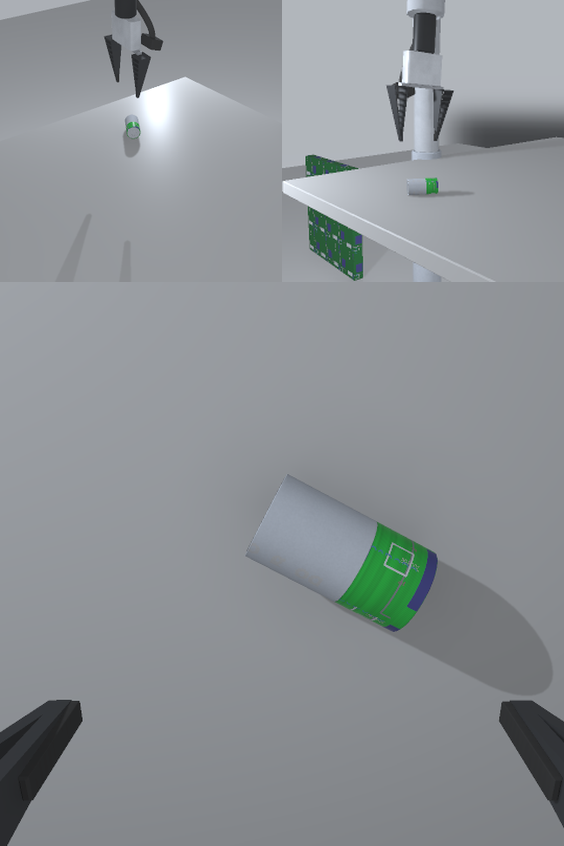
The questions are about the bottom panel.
am i left of the battery
Reply YES or NO.
YES.

If the hand keeps moving straight where it points, how far until the fingertips are level with the battery? Report lengths in mm. Reply in plain English.
For the fingertips to be even with the battery, the arm must advance 78 mm.

Looking at the wrist camera feed, what's the up/down separation between the battery and the gripper's pointing line? Report lengths in mm. Reply in plain English.
To line the gripper up with the battery in its own frame, it must move 7 mm up.

